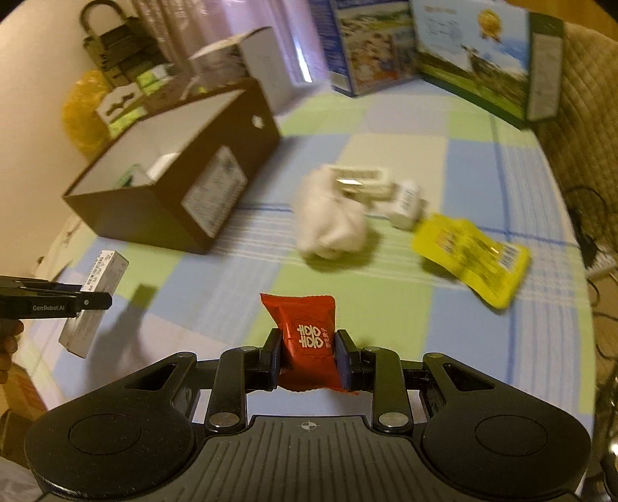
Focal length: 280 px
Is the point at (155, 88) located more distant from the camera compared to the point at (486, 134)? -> yes
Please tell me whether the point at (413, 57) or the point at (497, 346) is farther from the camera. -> the point at (413, 57)
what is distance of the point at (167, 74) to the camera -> 46.5 inches
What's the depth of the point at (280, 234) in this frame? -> 12.8 inches
